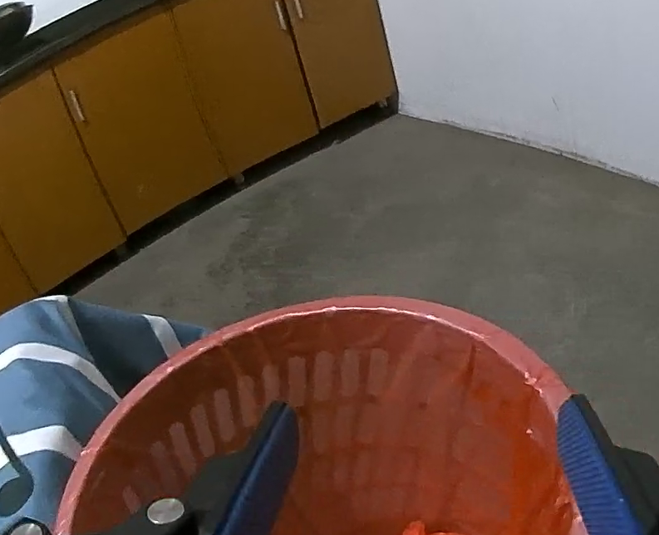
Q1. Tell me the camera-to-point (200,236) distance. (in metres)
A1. 1.65 metres.

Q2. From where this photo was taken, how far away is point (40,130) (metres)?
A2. 1.38 metres.

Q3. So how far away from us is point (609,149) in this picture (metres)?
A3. 1.20 metres.

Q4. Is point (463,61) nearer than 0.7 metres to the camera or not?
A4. No.

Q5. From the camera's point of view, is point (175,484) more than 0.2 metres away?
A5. Yes.

